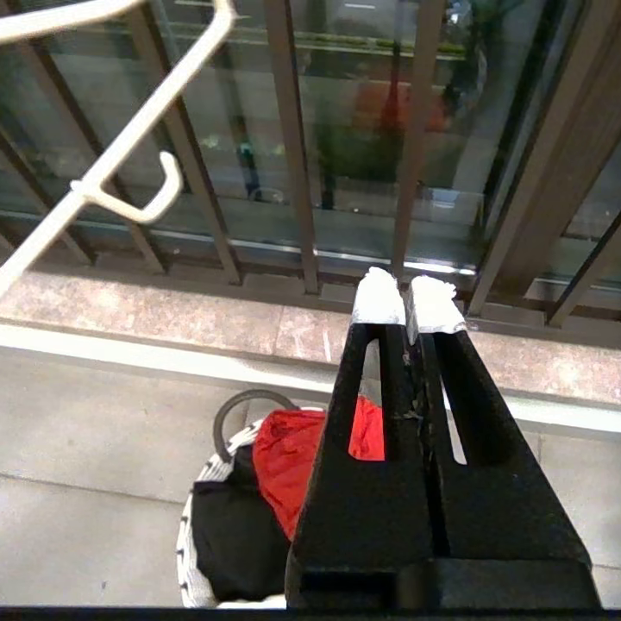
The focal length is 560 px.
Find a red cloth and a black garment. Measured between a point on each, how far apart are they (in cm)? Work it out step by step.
Red cloth: pixel (289, 434), depth ≈ 81.0 cm
Black garment: pixel (239, 537), depth ≈ 75.6 cm
Difference across the image ≈ 14.5 cm
Depth difference = 81.0 - 75.6 = 5.4 cm
Straight-line distance = √(difference across the image² + depth difference²) = √(14.5² + 5.4²) = 15.5 cm
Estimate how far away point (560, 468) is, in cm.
110.6
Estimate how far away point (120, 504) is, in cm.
109.3
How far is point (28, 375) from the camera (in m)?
1.20
